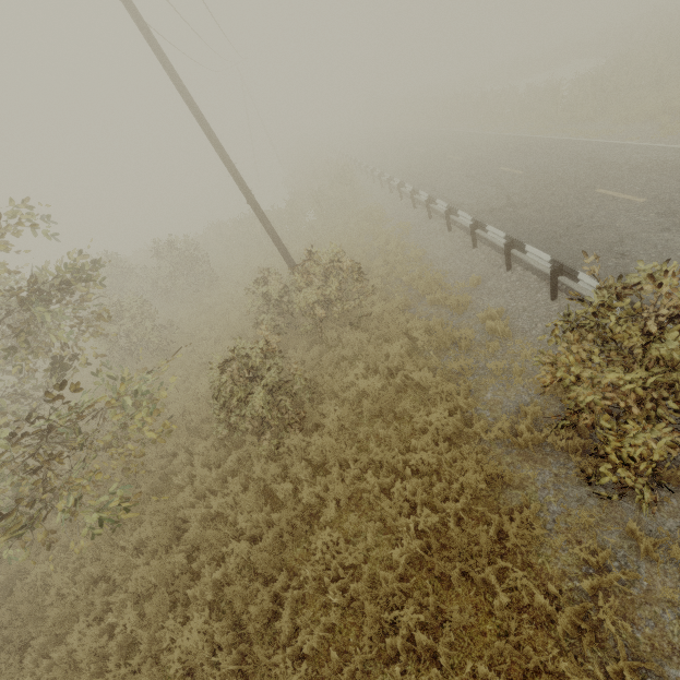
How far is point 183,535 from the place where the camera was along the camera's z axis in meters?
7.25

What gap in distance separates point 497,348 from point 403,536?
4.47 metres

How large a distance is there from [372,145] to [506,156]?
66.0 feet

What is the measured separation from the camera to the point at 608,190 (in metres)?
11.0

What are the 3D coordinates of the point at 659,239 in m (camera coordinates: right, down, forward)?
(7.68, -2.41, 8.33)

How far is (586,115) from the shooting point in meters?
17.7

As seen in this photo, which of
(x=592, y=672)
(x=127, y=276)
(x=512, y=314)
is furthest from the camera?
(x=127, y=276)

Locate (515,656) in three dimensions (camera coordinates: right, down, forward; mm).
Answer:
(2105, 3791, 4203)

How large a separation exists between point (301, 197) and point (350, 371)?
18.9 meters

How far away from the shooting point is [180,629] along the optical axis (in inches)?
221

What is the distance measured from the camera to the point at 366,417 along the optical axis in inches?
313

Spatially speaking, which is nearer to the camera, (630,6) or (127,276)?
(127,276)

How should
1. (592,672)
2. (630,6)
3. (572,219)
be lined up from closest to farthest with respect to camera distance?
(592,672), (572,219), (630,6)

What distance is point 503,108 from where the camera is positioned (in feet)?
80.2

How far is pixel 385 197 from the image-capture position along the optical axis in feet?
65.7

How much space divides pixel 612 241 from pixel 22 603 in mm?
15573

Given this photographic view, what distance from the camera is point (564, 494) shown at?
5.17 m

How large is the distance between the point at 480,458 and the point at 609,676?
2807mm

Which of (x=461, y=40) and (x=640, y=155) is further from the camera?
(x=461, y=40)

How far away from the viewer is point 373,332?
33.3ft

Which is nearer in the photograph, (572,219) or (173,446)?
(173,446)
